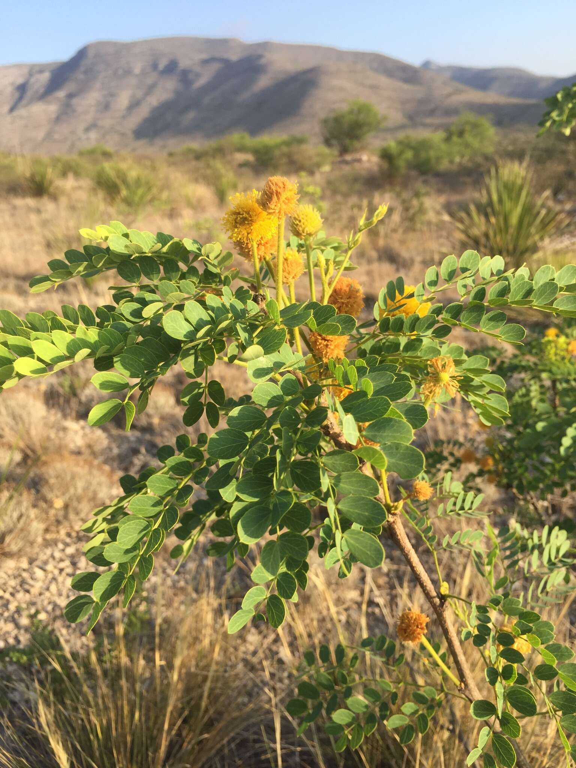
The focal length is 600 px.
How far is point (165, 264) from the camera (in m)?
0.230
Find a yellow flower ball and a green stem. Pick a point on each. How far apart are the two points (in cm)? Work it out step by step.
Yellow flower ball: at (248, 220), depth ≈ 22.1 cm
Green stem: at (279, 261), depth ≈ 22.0 cm
Difference in the image plane ≈ 1.9 cm
Depth difference = 22.1 - 22.0 = 0.1 cm
Total distance = sqrt(difference in the image plane^2 + depth difference^2) = sqrt(1.9^2 + 0.1^2) = 1.9 cm
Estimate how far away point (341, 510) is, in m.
0.208
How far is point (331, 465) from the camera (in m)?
0.209
